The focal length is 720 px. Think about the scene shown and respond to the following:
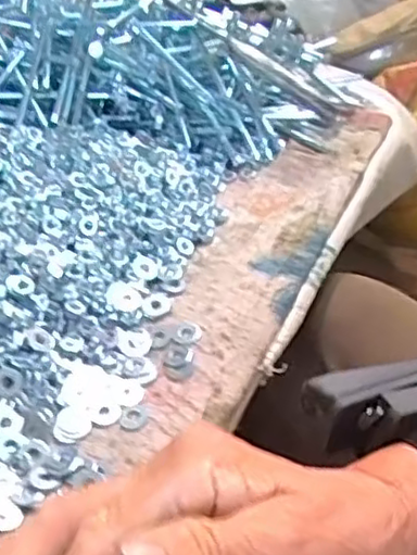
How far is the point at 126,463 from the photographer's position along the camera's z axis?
404mm

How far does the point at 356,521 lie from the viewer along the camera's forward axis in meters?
0.255

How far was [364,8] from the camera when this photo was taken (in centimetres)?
97.4

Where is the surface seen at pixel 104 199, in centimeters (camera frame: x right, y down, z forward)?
(-7.9, -5.9, 54.0)

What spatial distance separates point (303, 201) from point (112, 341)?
201 millimetres

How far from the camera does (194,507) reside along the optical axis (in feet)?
0.795

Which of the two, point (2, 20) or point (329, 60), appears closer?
point (2, 20)

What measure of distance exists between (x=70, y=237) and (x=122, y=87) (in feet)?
0.611

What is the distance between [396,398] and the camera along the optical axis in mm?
324

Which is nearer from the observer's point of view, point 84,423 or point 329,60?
point 84,423

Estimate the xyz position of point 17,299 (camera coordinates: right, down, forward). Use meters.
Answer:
(-0.126, 0.014, 0.468)

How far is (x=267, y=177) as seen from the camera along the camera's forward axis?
0.613 m

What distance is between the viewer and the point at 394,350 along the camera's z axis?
0.523m

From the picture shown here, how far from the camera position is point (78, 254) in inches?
19.95

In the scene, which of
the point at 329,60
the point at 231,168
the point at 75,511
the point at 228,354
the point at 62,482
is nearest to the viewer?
the point at 75,511

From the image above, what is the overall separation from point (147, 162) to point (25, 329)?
0.190m

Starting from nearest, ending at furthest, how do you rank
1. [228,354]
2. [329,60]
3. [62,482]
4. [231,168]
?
[62,482]
[228,354]
[231,168]
[329,60]

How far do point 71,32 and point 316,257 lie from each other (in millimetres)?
302

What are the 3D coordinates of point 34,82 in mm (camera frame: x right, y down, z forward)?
(-155, -173, 628)

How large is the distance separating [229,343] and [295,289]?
7.2 centimetres

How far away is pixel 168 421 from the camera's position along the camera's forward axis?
425 mm

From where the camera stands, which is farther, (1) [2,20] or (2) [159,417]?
(1) [2,20]

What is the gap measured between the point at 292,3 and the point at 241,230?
1.857 feet
